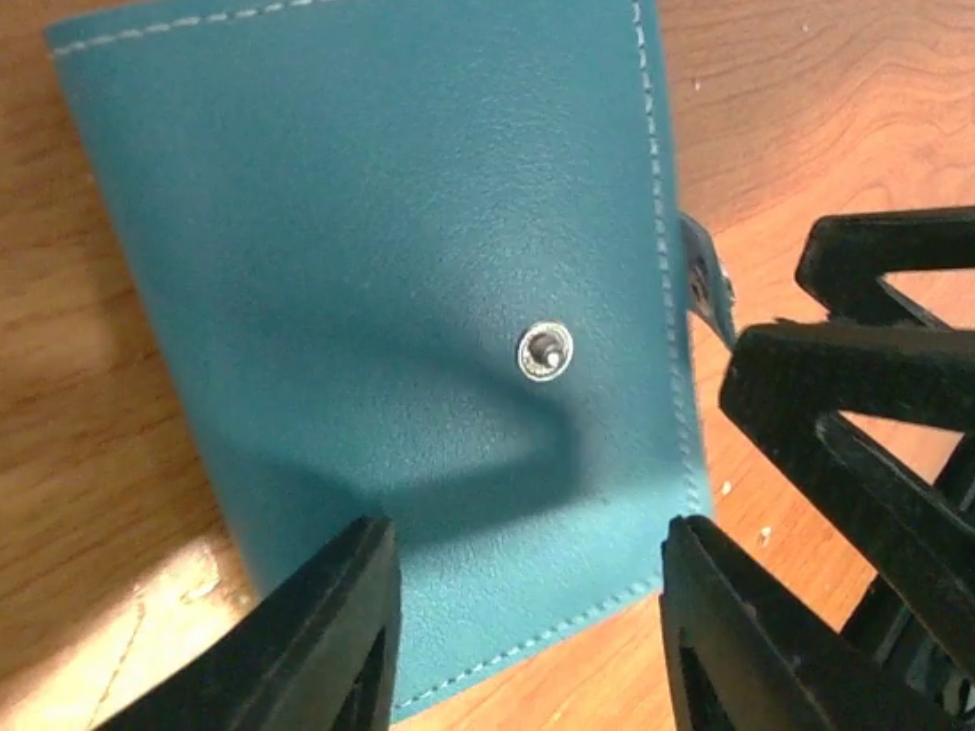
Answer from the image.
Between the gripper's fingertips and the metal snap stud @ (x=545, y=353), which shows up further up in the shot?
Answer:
the metal snap stud @ (x=545, y=353)
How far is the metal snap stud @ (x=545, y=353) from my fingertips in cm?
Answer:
3
